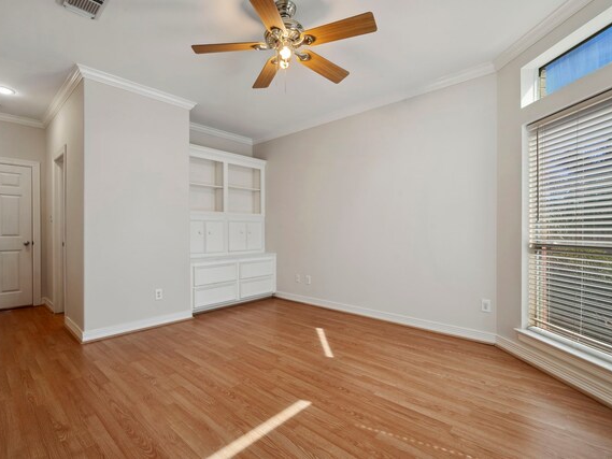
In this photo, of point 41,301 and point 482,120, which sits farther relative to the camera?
point 41,301

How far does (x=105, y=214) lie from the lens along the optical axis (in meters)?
3.03

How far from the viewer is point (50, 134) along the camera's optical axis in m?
4.11

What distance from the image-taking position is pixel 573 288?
232cm

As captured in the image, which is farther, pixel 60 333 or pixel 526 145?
pixel 60 333

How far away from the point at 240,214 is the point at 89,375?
2912 millimetres

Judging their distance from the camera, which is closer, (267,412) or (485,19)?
(267,412)

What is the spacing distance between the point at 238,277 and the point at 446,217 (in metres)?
2.86

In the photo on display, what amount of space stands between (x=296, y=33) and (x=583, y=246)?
8.29 ft

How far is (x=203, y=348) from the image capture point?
2.80 meters

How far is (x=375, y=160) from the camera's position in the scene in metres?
3.80

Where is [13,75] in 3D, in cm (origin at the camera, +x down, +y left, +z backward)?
(-155, 296, -295)

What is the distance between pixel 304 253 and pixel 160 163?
2.30 m

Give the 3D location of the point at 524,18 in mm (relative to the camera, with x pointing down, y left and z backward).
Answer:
(-1590, -1641, -2349)

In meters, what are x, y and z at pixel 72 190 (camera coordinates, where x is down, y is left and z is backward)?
(-0.42, 2.52, -3.16)

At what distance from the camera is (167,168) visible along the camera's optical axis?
3.53m

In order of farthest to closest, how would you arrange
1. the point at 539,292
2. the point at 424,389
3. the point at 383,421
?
the point at 539,292
the point at 424,389
the point at 383,421

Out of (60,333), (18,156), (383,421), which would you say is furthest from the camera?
(18,156)

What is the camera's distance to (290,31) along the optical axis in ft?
6.82

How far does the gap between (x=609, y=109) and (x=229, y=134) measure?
4.45 meters

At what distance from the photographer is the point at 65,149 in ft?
11.2

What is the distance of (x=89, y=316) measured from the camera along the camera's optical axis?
292 centimetres

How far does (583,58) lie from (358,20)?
68.7 inches
